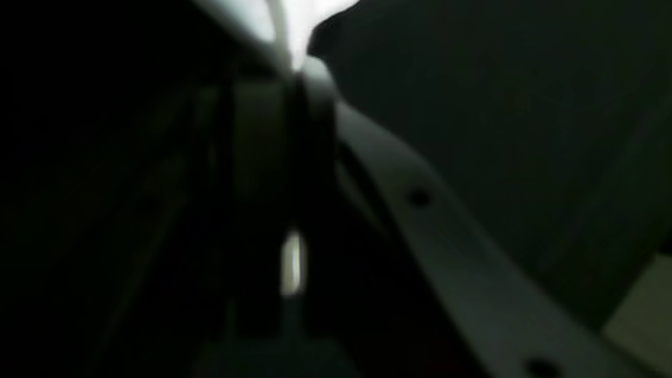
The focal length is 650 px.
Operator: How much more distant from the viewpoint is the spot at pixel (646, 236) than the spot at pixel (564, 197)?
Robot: 130 mm
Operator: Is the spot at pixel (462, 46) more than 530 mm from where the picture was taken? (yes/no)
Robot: no
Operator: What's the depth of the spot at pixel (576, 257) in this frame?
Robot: 406 mm
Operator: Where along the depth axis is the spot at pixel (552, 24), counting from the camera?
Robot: 264 mm
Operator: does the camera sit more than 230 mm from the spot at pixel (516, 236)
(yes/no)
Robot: yes
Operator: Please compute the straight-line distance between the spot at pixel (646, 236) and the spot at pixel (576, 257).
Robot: 106 mm
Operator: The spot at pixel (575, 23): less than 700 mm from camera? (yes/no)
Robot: yes
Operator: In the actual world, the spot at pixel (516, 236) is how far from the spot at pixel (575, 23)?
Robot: 108 mm
